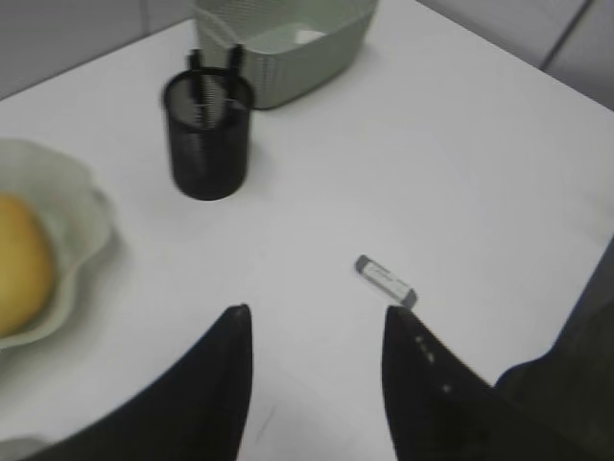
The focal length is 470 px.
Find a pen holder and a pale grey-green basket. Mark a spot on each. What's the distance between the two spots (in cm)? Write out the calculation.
Pen holder: at (207, 100), depth ≈ 44.8 cm
Pale grey-green basket: at (301, 60), depth ≈ 52.2 cm
Difference in the image plane ≈ 10.8 cm
Depth difference = 52.2 − 44.8 = 7.4 cm
Straight-line distance = √(difference in the image plane² + depth difference²) = √(10.8² + 7.4²) = 13.1 cm
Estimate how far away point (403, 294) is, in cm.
42.3
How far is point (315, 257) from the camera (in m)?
0.44
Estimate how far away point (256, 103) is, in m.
0.54
